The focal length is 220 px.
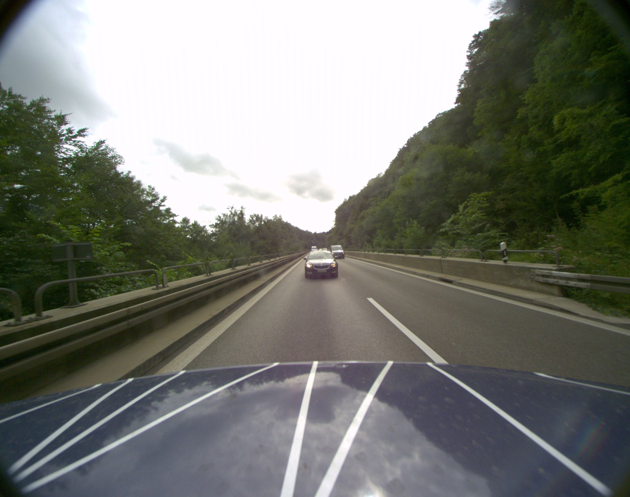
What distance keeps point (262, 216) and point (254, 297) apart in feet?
125

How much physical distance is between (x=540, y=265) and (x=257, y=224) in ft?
136

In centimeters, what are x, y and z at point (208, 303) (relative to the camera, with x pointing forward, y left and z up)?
(605, 295, -143)

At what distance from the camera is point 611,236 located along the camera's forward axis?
9001 mm

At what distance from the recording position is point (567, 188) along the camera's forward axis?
15.0 metres

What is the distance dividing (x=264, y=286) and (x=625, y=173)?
17952 mm

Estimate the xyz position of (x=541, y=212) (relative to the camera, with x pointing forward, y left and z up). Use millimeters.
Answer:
(15687, -15994, 2753)

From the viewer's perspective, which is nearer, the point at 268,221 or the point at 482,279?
the point at 482,279

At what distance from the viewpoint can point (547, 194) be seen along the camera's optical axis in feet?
48.9

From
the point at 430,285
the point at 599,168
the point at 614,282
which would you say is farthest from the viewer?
the point at 599,168

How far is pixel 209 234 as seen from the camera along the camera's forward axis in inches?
1515

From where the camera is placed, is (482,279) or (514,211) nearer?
(482,279)

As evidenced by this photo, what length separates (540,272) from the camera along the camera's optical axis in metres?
5.86

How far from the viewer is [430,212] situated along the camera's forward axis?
77.7ft

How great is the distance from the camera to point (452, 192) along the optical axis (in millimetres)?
21975

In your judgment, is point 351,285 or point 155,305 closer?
point 155,305

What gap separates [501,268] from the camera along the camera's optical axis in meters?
7.04

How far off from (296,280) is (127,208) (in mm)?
11369

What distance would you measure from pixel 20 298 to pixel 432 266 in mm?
15763

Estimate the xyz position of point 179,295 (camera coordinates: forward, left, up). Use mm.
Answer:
(4816, 2982, -961)

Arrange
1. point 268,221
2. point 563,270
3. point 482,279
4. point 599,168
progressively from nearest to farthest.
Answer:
point 563,270, point 482,279, point 599,168, point 268,221

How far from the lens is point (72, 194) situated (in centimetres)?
929

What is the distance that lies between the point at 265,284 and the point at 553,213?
64.3 ft
